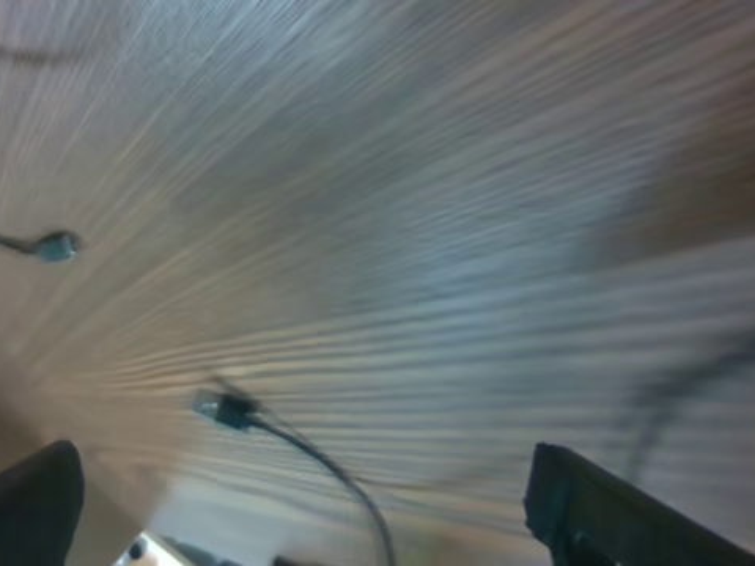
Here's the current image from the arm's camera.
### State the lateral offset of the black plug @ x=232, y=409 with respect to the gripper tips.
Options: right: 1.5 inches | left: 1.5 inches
left: 1.5 inches

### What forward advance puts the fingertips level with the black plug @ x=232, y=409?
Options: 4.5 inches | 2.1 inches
4.5 inches

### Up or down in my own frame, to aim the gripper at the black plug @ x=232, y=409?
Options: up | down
down

